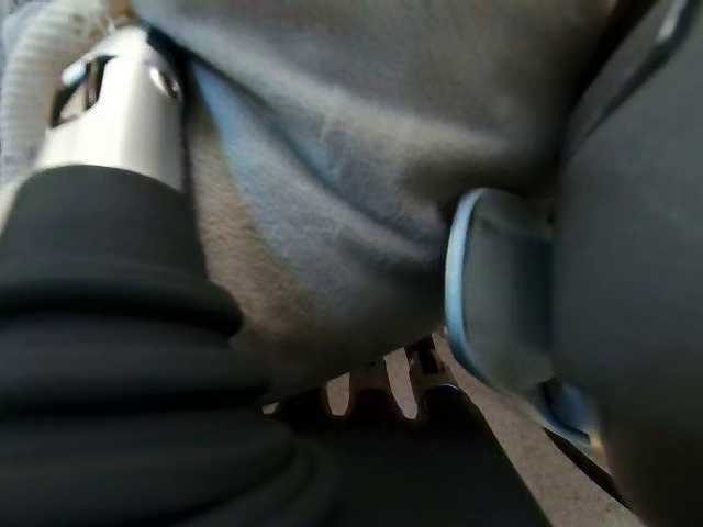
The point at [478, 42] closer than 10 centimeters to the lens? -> yes
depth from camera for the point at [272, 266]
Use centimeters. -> 7.4
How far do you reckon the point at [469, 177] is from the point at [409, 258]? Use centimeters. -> 2.1
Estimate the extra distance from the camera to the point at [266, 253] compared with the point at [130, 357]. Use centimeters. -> 2.9
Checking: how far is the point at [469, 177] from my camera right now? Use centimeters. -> 7.0
